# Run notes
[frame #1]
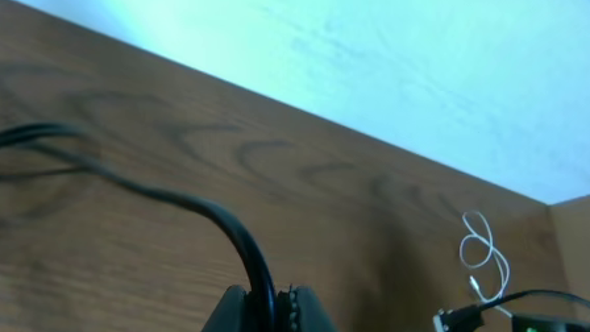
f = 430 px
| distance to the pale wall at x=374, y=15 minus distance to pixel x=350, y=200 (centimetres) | -16.0 |
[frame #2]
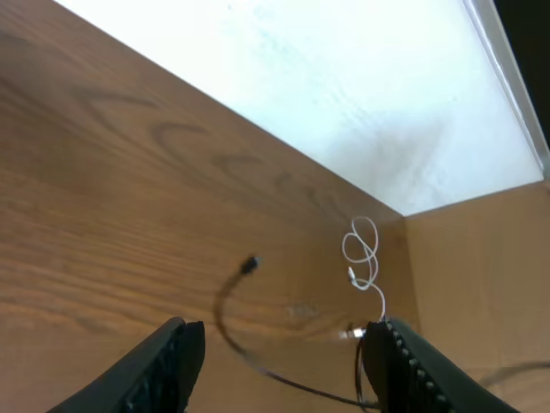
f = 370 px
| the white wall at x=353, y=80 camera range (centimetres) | 55.6 |
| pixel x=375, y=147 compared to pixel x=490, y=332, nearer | pixel x=375, y=147 |
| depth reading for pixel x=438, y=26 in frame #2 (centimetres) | 46.9 |
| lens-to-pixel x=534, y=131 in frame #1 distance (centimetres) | 71.6 |
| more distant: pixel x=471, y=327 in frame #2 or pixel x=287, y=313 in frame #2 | pixel x=471, y=327 in frame #2 |
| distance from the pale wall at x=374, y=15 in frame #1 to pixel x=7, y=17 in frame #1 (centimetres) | 40.8 |
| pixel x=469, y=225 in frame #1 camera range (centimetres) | 80.2 |
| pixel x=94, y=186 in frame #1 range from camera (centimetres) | 43.8 |
